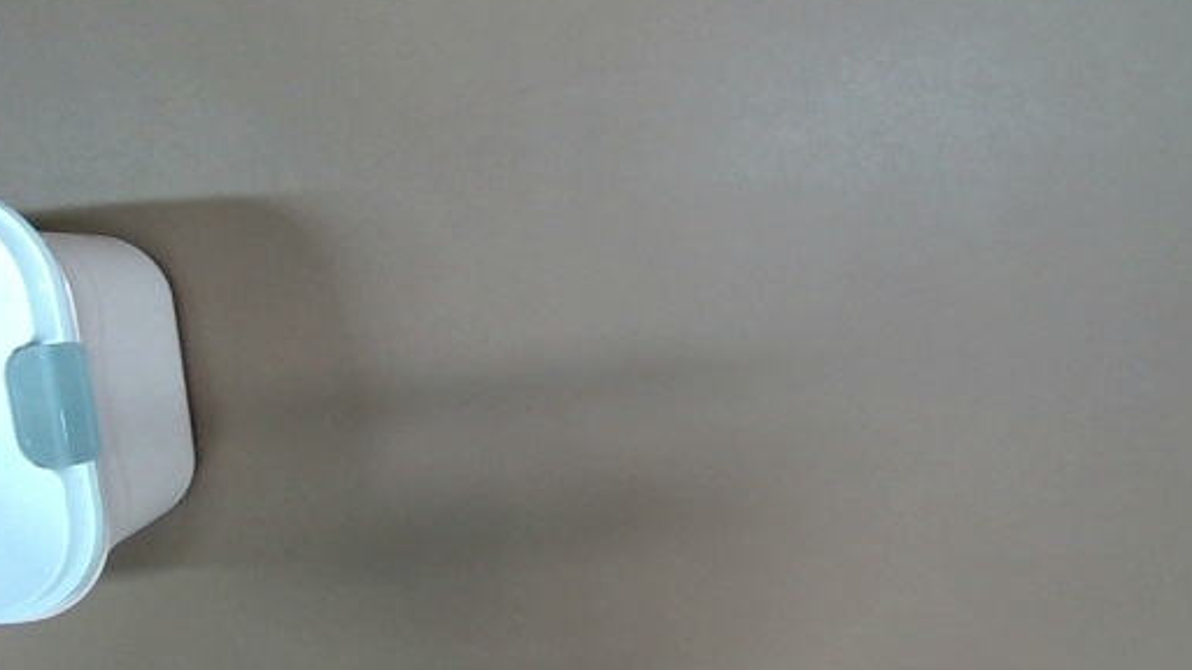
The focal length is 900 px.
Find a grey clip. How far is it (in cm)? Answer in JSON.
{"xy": [54, 401], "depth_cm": 46.3}
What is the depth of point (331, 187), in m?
0.596
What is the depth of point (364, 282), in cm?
60.6
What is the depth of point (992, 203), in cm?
58.4
